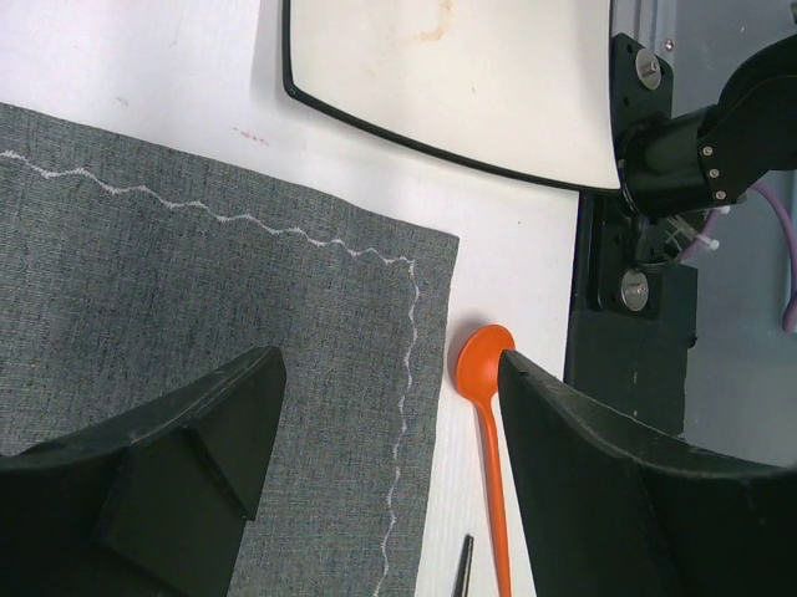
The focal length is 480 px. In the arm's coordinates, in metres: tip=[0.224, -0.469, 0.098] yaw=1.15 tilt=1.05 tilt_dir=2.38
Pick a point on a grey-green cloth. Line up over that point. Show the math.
Grey-green cloth: pixel (156, 261)
Going straight down, the gripper lands at: (307, 351)
Offset right in the image ≈ -0.066 m
Offset up in the image ≈ 0.037 m
Image right, in the arm's axes = (cos(yaw), sin(yaw)) = (cos(1.15), sin(1.15)) = (0.408, 0.913)
Image up, in the arm's axes = (-sin(yaw), cos(yaw)) = (-0.913, 0.408)
Move = offset right × image right + offset up × image up = -0.066 × (0.408, 0.913) + 0.037 × (-0.913, 0.408) = (-0.061, -0.045) m
New position = tip + move = (0.224, -0.469) + (-0.061, -0.045) = (0.163, -0.514) m
Length of the move = √((-0.061)² + (-0.045)²) = 0.076 m
Lined up before moving (within 0.02 m)? 0.076 ≥ 0.02, so no
